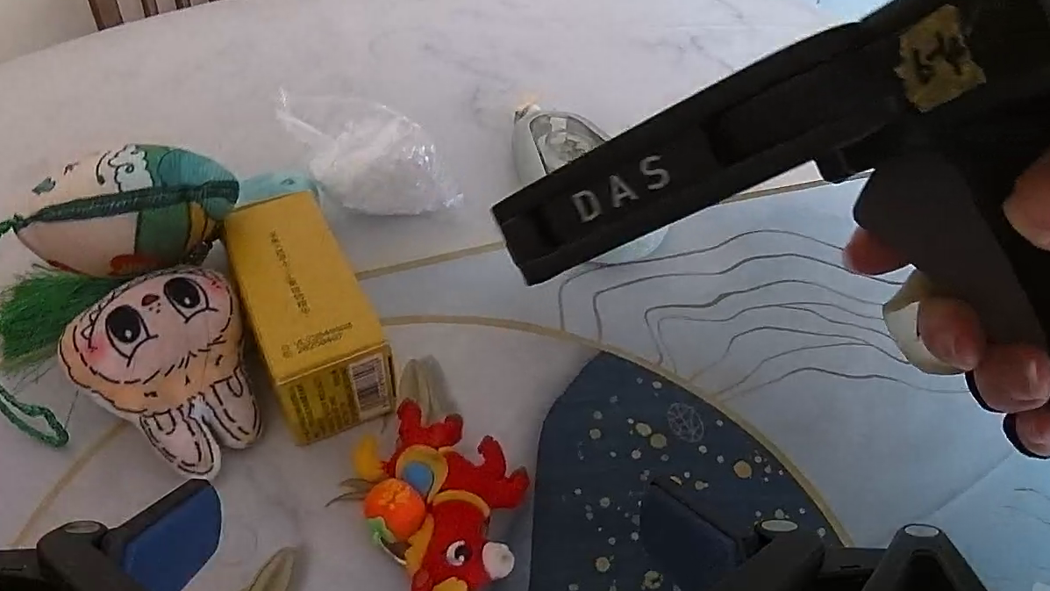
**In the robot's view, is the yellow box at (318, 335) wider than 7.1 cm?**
no

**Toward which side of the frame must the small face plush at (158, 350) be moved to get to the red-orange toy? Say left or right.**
right

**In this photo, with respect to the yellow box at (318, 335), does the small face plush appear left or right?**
left

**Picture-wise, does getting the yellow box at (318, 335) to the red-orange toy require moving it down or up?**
down

